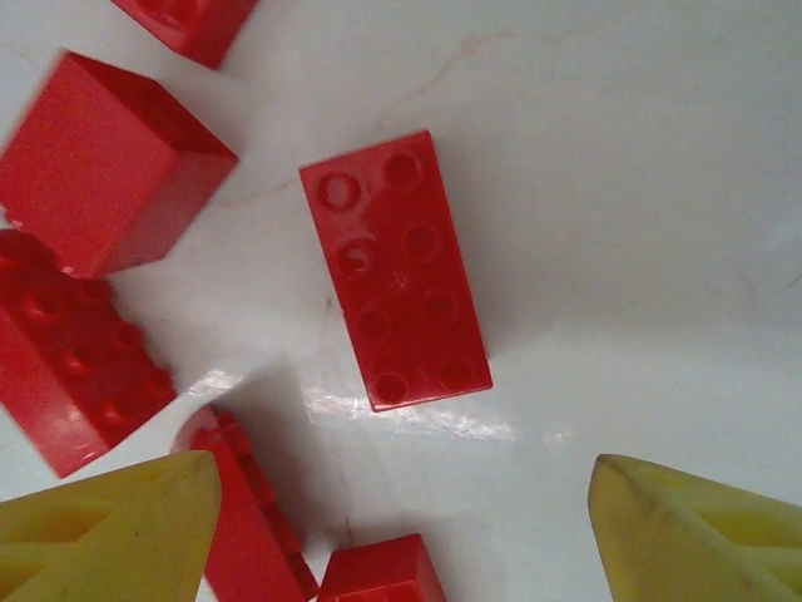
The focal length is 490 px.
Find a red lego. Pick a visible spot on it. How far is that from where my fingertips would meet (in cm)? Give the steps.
Where the fingertips would meet: at (405, 477), depth ≈ 9.4 cm
Red lego: at (109, 168), depth ≈ 10.6 cm
Forward = object depth − fingertip depth = 10.6 − 9.4 = 1.2 cm
Right of the fingertips ≈ -6.4 cm
Down from the fingertips ≈ -6.2 cm
Distance = √(forward² + right² + down²) = √(1.2² + (-6.4)² + (-6.2)²) = 9.0 cm
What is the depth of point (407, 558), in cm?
14.7
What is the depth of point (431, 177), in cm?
11.0
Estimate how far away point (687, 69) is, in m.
0.116
